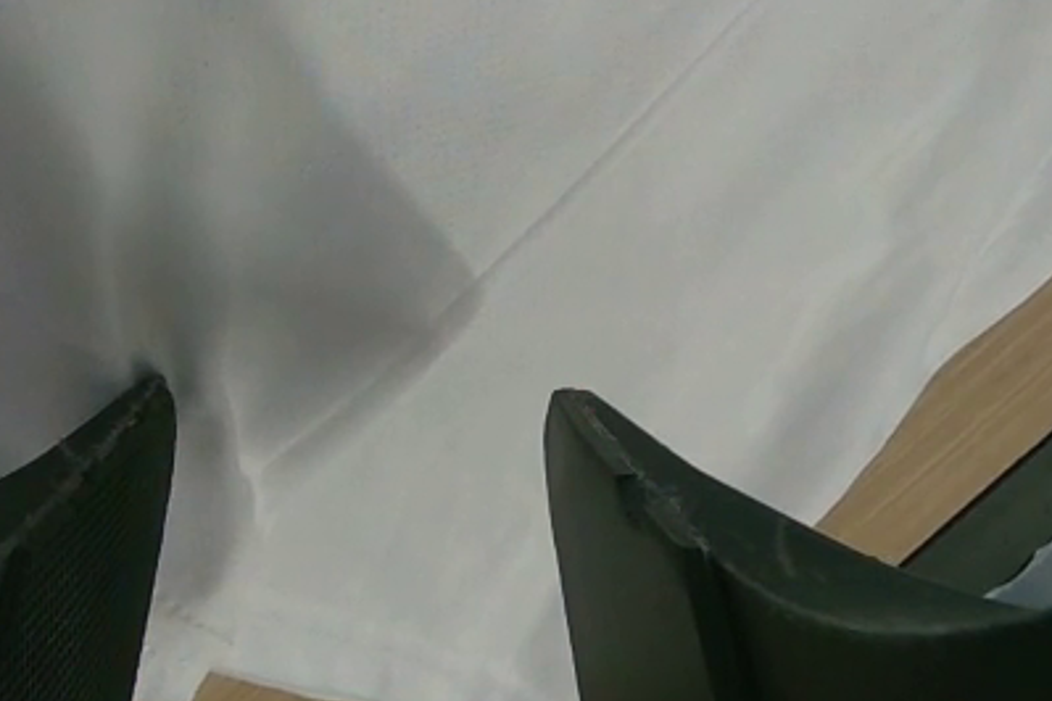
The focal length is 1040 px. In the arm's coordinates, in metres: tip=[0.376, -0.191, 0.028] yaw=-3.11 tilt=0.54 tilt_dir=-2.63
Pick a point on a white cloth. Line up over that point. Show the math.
White cloth: pixel (394, 35)
Going straight down, the gripper lands at: (318, 338)
Error right in the picture ≈ 0.013 m
Error up in the picture ≈ 0.048 m
Picture right, in the arm's axes = (cos(yaw), sin(yaw)) = (cos(-3.11), sin(-3.11)) = (-1.000, -0.032)
Picture up, in the arm's axes = (-sin(yaw), cos(yaw)) = (0.032, -1.000)
Move = error right · picture right + error up · picture up = 0.013 · (-1.000, -0.032) + 0.048 · (0.032, -1.000) = (-0.011, -0.048) m
New position = tip + move = (0.376, -0.191) + (-0.011, -0.048) = (0.365, -0.239) m
Length of the move = √((-0.011)² + (-0.048)²) = 0.049 m
Already lined up (within 0.02 m)? 0.049 ≥ 0.02, so no
